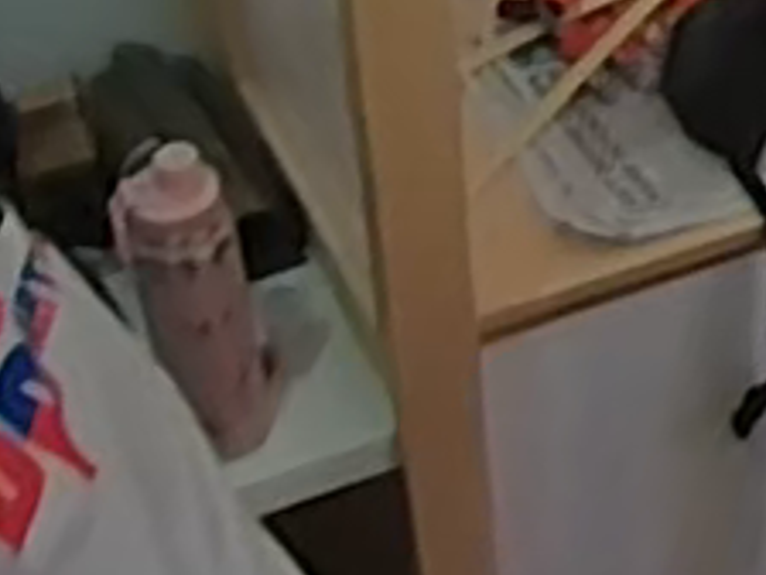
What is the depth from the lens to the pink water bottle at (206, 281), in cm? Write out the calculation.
Opposite edges: (146, 149), (254, 449)
Real span across the line of sight ≈ 23.3 cm
Apparent span = √((254 - 146)² + (449 - 149)²) = 319 px
Focal length ≈ 1950 px
Depth = focal length · real span / apparent span = 1950 · 23.3 / 319 = 142.4 cm
